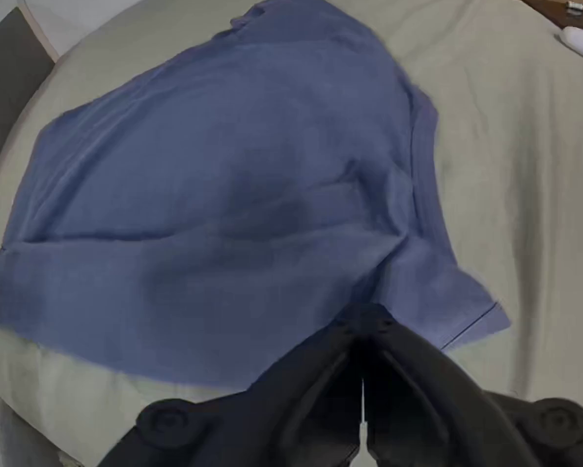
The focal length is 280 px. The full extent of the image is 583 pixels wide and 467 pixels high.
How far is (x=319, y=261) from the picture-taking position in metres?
0.178

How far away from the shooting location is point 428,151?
18.8 cm

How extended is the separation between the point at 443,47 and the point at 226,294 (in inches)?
12.84

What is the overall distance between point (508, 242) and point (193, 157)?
0.269 m

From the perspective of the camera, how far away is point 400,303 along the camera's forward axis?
0.489 feet

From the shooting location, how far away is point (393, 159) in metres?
0.191

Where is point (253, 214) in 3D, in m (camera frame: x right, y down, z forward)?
(-0.028, -0.013, 0.207)

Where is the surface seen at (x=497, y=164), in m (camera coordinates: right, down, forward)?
(0.158, -0.051, 0.170)

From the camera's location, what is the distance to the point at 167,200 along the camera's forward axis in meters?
0.238

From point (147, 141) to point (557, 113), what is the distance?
1.431 feet

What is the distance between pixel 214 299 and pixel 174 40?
449 millimetres

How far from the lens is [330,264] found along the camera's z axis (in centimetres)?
17.5

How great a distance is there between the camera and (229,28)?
352 millimetres

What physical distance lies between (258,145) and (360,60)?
0.137m

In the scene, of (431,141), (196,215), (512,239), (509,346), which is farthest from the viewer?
(196,215)

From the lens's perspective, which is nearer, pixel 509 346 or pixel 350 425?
pixel 350 425

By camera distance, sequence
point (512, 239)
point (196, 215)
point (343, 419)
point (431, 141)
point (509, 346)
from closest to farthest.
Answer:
point (343, 419) → point (509, 346) → point (512, 239) → point (431, 141) → point (196, 215)

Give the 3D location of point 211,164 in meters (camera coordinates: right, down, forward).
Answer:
(-0.072, -0.058, 0.237)

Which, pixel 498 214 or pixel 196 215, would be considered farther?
pixel 196 215

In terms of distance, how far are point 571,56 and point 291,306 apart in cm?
45.7

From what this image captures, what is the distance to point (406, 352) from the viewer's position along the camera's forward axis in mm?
72

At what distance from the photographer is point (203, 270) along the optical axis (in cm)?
20.5

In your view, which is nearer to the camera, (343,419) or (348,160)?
(343,419)
